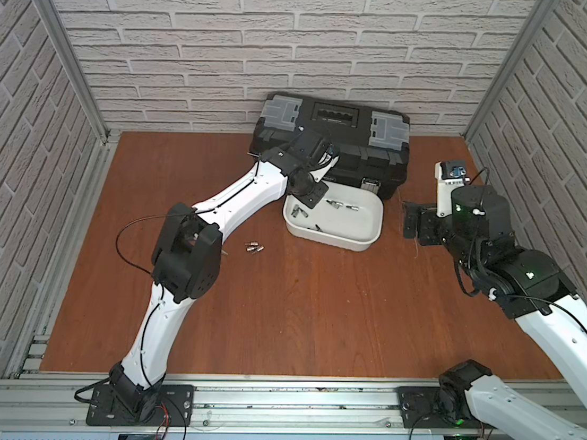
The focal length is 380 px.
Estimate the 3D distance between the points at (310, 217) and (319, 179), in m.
0.210
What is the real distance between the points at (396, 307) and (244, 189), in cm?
51.1
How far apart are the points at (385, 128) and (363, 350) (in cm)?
53.4
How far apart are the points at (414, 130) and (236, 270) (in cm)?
73.7
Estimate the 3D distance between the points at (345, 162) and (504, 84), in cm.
52.6
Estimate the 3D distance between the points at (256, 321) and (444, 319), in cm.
42.6
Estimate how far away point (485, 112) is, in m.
1.152
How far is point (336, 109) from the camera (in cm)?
104.0
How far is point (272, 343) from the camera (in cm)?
83.3
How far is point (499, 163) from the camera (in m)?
1.114
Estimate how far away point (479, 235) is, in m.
0.516
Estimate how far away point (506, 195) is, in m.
1.079
